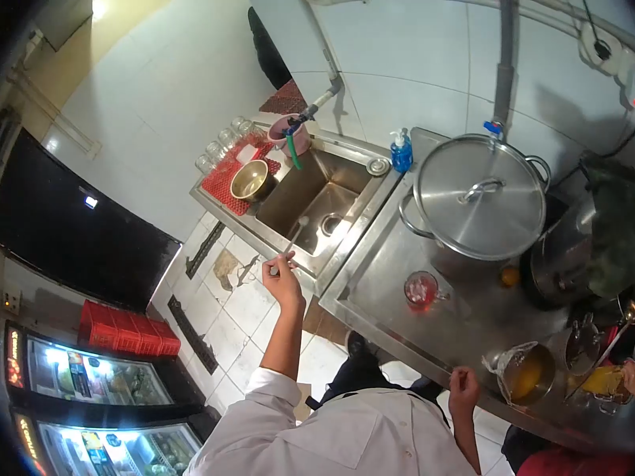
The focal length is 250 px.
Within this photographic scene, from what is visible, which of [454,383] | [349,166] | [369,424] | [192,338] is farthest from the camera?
[192,338]

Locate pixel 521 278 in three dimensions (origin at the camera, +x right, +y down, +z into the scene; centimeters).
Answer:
(60.0, 12.1, 53.1)

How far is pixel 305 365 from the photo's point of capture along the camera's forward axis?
1444 millimetres

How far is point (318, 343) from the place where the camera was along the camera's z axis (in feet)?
4.83

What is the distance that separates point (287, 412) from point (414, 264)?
0.53 m

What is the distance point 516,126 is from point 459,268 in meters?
0.44

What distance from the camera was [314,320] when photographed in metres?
1.56

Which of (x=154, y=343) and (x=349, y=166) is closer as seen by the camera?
(x=349, y=166)

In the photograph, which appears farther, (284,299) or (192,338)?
(192,338)

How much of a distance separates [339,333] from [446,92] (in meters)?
1.36

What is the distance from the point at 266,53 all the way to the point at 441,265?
6.601 ft

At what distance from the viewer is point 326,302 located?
27.45 inches

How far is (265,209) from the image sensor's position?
1.05 m

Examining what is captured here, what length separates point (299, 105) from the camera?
126.0cm

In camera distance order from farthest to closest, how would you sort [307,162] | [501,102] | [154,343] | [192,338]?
1. [192,338]
2. [154,343]
3. [307,162]
4. [501,102]

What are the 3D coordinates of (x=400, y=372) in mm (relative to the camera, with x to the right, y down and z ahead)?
(532, 886, 1362)

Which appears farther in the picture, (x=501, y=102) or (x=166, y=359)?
(x=166, y=359)

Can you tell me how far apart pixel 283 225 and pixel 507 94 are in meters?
1.01

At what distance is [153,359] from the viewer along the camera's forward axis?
1.61 m

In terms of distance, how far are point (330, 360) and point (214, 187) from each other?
1205 mm

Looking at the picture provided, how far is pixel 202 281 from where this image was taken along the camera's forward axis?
207.2cm

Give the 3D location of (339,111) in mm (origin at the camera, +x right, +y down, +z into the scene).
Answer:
(77, -488, 855)

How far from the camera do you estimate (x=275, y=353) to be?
435mm
